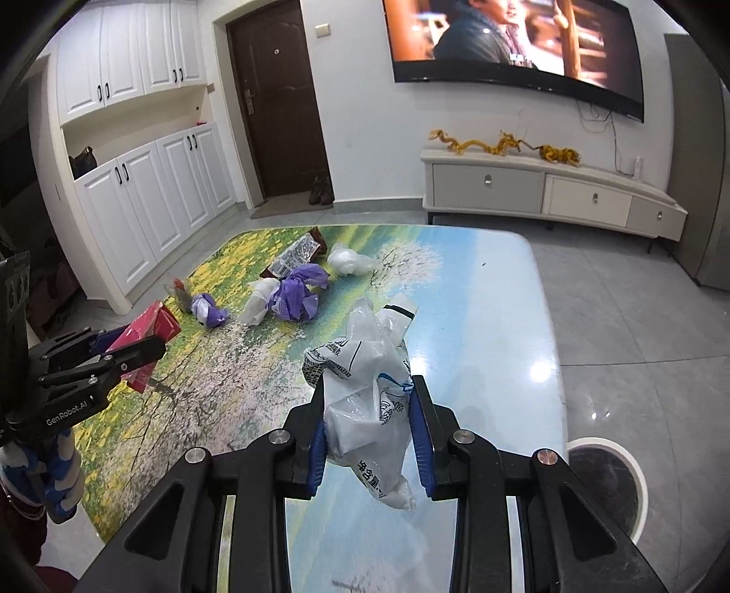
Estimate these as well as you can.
**Question:** Is point [284, 114] or the white plastic bag at [365, 401] the nearer one? Tell me briefly.
**Answer:** The white plastic bag at [365, 401] sits closer.

**Question:** what is distance of point [209, 101] to the camera
Tell me briefly.
**Answer:** I'd estimate 1.661 m.

**Question:** Say the depth of point [395, 432]. Tell me briefly.
**Answer:** About 0.100 m from the camera.

**Question:** Estimate the camera's range to point [164, 442]. Tell me briefly.
**Answer:** About 0.202 m.

**Question:** Quick one: point [316, 161] nearer the lens than point [444, 486]? Yes or no?
**Answer:** No

**Question:** the depth at point [429, 290]? Tell me briefly.
**Answer:** Close to 0.324 m.

**Question:** Tell me how far it is between point [444, 486] and the white plastic bag at [365, 401]. Tell me briefly.
**Answer:** Estimated: 0.044 m.

